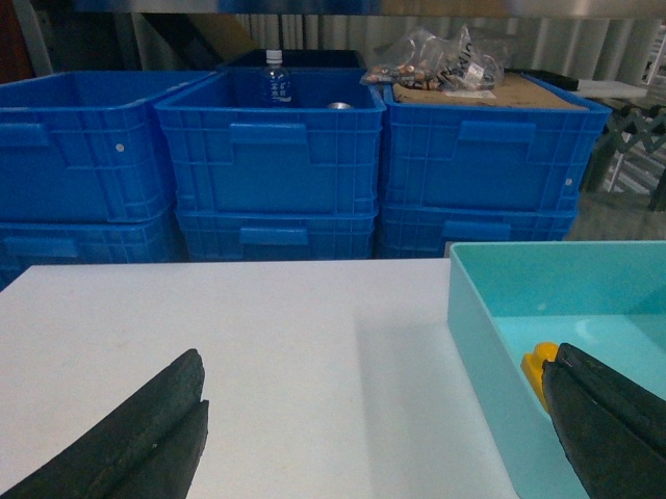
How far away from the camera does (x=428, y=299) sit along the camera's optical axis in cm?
53.5

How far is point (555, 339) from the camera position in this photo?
468mm

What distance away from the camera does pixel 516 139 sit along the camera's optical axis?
0.59m

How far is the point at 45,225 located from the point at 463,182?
24.26 inches

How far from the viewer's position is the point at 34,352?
1.475 feet

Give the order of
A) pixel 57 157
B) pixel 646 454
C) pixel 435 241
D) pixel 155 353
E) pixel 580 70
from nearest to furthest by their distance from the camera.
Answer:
pixel 646 454 → pixel 155 353 → pixel 57 157 → pixel 435 241 → pixel 580 70

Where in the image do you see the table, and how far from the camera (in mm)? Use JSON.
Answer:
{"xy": [261, 344], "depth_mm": 462}

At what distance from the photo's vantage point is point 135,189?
0.57 metres

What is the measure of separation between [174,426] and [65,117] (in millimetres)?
574

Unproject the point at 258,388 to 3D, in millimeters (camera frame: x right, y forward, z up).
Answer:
(-82, 408, -125)

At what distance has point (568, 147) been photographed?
0.61 metres

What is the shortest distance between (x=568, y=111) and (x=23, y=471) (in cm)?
72.4

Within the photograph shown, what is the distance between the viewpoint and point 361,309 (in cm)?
51.7

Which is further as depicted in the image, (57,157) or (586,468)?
(57,157)

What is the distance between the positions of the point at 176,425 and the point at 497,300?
18.07 inches

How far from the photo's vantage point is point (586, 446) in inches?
3.47

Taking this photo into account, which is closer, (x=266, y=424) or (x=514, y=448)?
(x=514, y=448)

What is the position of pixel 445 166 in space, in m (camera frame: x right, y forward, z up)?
(0.153, 0.633, 0.140)
